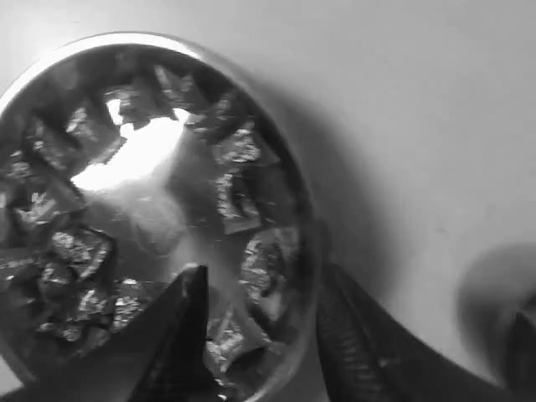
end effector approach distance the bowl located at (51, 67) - 6 inches
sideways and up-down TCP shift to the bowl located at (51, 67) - left: 5 inches, up: 2 inches
